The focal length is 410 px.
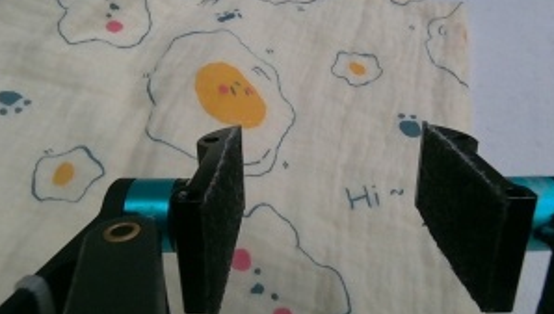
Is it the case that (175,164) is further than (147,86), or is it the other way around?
(147,86)

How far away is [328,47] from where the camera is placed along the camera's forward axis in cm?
22.7

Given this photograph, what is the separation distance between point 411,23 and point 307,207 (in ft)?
0.496

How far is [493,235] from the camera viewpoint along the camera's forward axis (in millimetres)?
71

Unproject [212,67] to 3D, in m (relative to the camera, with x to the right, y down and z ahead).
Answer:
(-0.033, -0.047, 0.210)

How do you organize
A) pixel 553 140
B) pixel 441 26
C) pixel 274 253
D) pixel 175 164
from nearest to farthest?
pixel 274 253, pixel 175 164, pixel 553 140, pixel 441 26

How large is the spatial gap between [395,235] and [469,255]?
81 mm

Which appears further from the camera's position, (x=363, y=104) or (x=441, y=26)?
(x=441, y=26)

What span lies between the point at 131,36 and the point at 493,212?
206 mm

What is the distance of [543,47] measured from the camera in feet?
0.795

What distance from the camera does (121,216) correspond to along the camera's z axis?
0.254 ft

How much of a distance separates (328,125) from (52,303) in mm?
145

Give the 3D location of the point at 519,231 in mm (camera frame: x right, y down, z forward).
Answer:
(42, 13, 69)

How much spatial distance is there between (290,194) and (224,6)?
13.7cm

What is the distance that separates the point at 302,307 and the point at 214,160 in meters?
0.077

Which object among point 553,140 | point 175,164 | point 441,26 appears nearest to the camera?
point 175,164

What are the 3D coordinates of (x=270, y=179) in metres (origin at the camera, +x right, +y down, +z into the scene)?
(-0.003, 0.009, 0.171)

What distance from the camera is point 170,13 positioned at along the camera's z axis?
0.236 m

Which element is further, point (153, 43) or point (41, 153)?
point (153, 43)

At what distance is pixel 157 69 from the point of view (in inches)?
8.13

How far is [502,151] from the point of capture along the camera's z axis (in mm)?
190

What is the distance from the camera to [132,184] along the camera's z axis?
0.275ft

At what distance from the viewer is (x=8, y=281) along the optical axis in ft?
0.459
